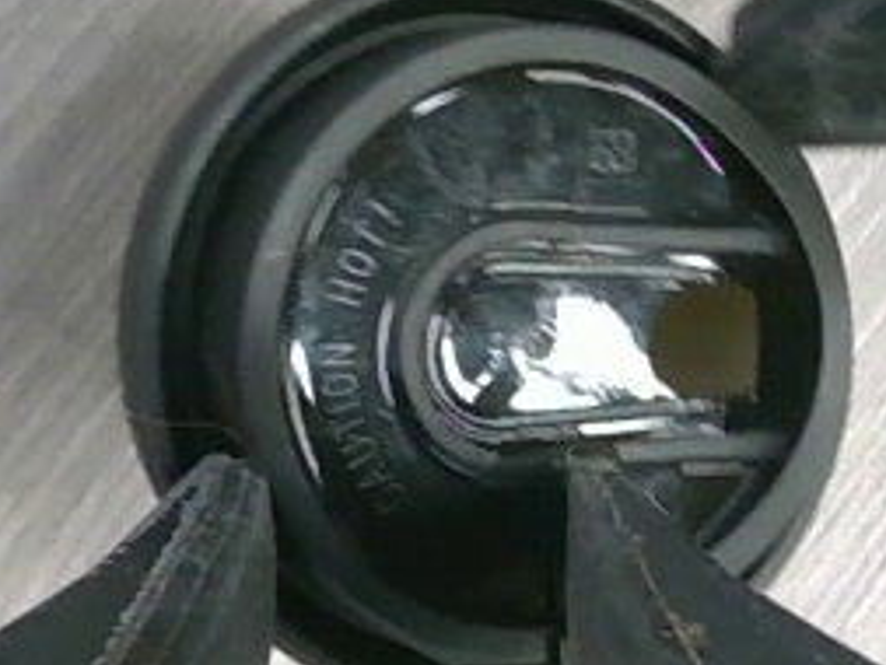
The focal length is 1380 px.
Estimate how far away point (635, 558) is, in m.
0.11
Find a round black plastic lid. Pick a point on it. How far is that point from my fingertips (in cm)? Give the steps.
Where the fingertips would meet: pixel (416, 491), depth ~ 14.9 cm
Round black plastic lid: pixel (471, 243), depth ~ 14.4 cm
Forward = object depth - fingertip depth = 14.4 - 14.9 = -0.5 cm
Right of the fingertips ~ 0.6 cm
Down from the fingertips ~ -2.6 cm
Total distance = sqrt(forward**2 + right**2 + down**2) = sqrt((-0.5)**2 + 0.6**2 + (-2.6)**2) = 2.7 cm
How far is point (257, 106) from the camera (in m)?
0.15
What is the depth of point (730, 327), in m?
0.16
